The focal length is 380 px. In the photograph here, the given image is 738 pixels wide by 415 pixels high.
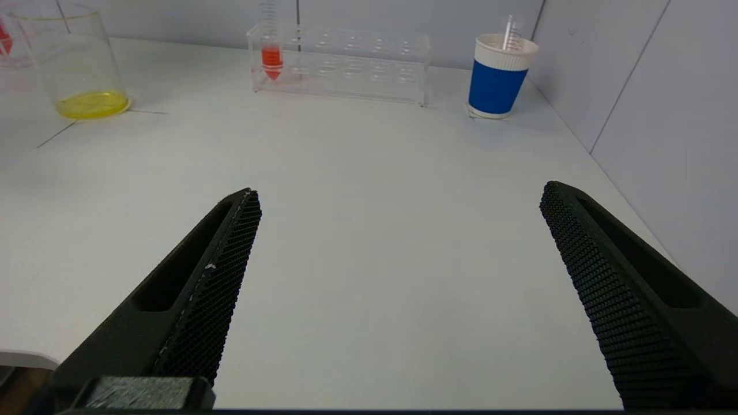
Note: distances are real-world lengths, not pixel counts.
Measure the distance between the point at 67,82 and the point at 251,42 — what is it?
20.7 centimetres

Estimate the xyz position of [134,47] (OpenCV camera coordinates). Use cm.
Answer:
(-39.3, -27.3, 61.6)

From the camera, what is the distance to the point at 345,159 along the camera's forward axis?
39.7 cm

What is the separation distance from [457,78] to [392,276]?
452mm

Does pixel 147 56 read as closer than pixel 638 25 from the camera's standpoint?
No

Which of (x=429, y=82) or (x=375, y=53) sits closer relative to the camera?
(x=429, y=82)

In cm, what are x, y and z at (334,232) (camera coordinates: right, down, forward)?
(-3.1, 1.7, 30.9)

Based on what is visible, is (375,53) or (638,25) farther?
(375,53)

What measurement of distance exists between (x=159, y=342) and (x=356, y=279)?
0.208 m

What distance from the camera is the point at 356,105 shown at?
501 mm

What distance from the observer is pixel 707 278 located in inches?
11.34

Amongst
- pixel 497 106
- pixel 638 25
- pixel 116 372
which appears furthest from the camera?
pixel 497 106

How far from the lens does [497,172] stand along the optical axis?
1.316 feet

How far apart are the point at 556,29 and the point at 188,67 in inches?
21.91

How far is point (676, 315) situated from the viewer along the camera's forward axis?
7.3 centimetres

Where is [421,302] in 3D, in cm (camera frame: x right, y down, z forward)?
(3.4, 6.3, 26.2)

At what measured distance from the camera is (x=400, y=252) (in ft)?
0.976

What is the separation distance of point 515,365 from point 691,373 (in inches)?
7.16

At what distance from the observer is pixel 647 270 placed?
3.49 inches

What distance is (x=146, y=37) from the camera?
2.143ft

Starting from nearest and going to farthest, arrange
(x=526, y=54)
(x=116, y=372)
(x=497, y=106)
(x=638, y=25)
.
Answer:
(x=116, y=372) → (x=638, y=25) → (x=526, y=54) → (x=497, y=106)

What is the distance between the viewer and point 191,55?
1.994 feet

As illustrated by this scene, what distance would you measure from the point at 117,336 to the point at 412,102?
50.0 cm
